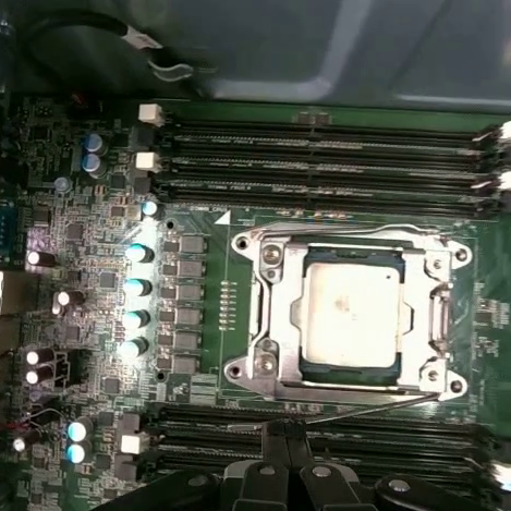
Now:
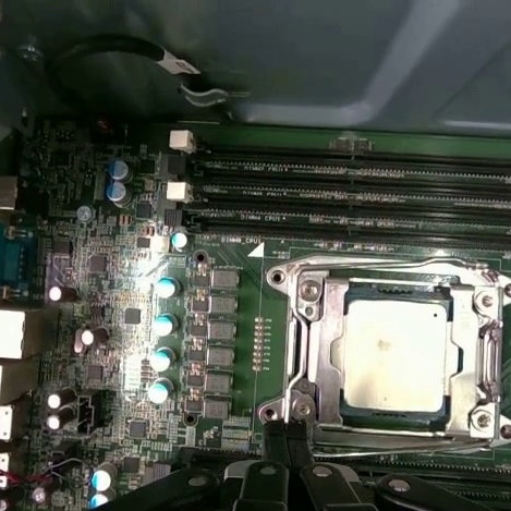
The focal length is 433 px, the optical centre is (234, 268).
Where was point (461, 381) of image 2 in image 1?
[412, 339]
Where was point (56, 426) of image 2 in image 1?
[34, 381]
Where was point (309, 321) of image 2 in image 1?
[271, 284]
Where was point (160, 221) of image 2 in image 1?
[133, 191]
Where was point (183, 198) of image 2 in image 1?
[152, 168]
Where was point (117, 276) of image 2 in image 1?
[92, 242]
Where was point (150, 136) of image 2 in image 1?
[123, 111]
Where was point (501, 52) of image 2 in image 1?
[434, 25]
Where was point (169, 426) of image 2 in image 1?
[141, 383]
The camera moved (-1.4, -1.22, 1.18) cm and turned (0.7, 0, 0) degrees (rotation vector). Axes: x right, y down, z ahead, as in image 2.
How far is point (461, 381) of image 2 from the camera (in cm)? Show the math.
Same point in image 1: (412, 339)
Lens distortion: small
Corrected for the turn = (412, 339) rotated by (-0.7, 0, 0) degrees = (412, 344)
Shift in x = 412 − 461 = -49 px
Pixels from centre = 412 − 234 = 178 px
Depth = (focal length × move right − pixels from centre × move ahead) / shift = (433 × (-1.4) − 178 × 1.18) / (-49) = (-606.2 − 210.04) / (-49) = -816.24 / (-49) = 16.7 cm
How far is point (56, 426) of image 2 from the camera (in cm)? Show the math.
Same point in image 1: (34, 381)
Lens distortion: small
Corrected for the turn = (34, 381) rotated by (-0.7, 0, 0) degrees = (33, 387)
Shift in y = 387 − 426 = -39 px
Pixels from centre = 387 − 268 = 119 px
Depth = (focal length × move down − pixels from centre × move ahead) / shift = (433 × (-1.22) − 119 × 1.18) / (-39) = (-528.26 − 140.42) / (-39) = -668.68 / (-39) = 17.1 cm
